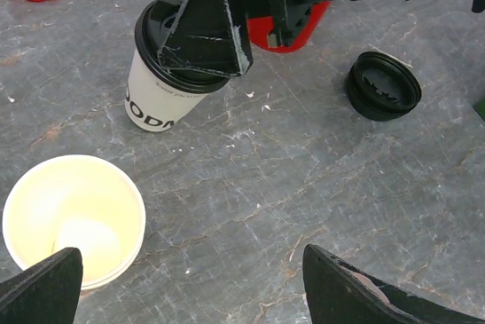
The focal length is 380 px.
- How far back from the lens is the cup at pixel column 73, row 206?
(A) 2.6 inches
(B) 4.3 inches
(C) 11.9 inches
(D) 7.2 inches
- C
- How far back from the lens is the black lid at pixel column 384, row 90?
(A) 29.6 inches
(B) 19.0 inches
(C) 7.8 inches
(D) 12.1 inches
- B
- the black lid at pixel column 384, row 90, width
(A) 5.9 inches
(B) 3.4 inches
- B
